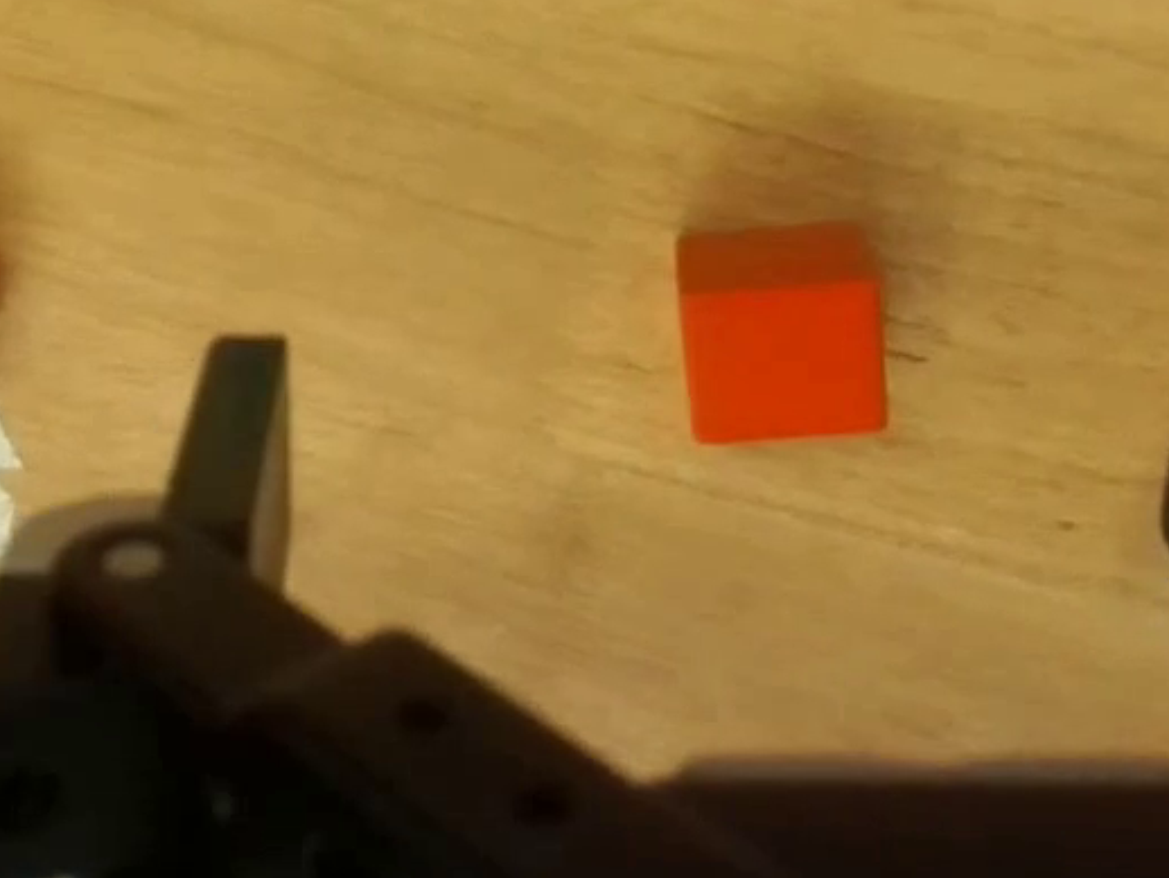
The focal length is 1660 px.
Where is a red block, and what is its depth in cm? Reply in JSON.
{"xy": [786, 281], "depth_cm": 27.6}
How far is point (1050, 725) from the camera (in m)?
0.326
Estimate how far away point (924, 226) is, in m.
0.301
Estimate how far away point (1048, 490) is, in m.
0.312
